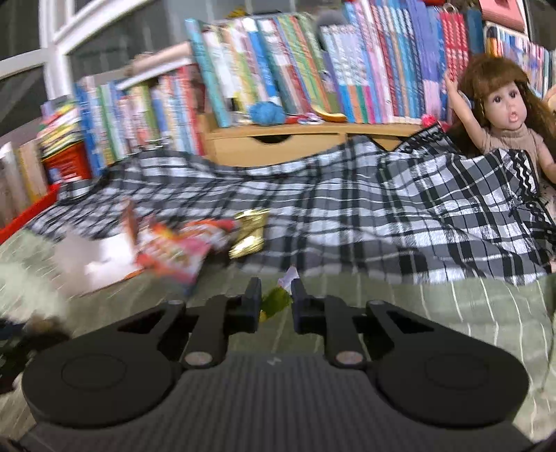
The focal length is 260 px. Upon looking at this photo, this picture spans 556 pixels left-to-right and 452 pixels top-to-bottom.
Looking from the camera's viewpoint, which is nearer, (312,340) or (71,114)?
(312,340)

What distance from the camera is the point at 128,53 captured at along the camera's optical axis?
652mm

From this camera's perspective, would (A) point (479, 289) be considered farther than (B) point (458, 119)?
No

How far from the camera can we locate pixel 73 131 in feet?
1.56

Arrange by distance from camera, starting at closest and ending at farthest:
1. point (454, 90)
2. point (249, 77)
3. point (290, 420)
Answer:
point (290, 420), point (454, 90), point (249, 77)

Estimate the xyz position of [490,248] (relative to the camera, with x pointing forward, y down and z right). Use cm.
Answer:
(20.0, 2.9, 22.4)

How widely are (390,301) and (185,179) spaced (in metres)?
0.43

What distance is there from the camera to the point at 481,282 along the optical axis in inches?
6.74

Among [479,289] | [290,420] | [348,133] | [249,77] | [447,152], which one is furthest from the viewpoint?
[249,77]

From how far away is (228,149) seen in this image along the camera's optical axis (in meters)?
0.45

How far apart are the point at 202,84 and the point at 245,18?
15.7cm

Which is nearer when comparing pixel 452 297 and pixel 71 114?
pixel 452 297

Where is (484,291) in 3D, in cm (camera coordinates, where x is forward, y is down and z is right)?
(16.3, 6.0, 18.0)

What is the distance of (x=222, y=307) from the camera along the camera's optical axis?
0.274ft

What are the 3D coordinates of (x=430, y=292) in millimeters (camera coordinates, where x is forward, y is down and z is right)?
(184, 60, 130)

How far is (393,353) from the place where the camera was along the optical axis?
5.4 cm

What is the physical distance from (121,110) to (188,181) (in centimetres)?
25.7

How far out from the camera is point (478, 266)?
18.9cm

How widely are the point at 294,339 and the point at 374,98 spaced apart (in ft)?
1.22

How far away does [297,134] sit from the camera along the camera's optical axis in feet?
1.36

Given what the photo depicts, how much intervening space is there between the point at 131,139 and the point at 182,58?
22.9 cm

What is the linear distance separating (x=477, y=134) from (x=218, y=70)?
0.46m

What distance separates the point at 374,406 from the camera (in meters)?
0.04
